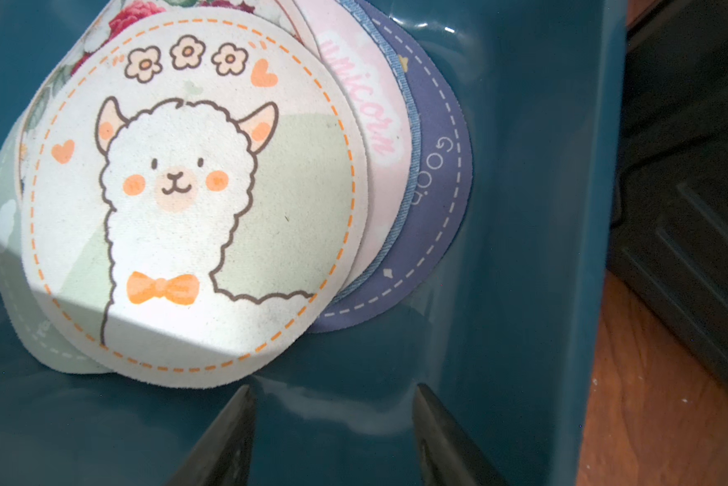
Input: Measure the gap from the fingertips to the alpaca coaster seen at column 193, row 213. Reply in plain English.
Output: Something like 10.3 cm.
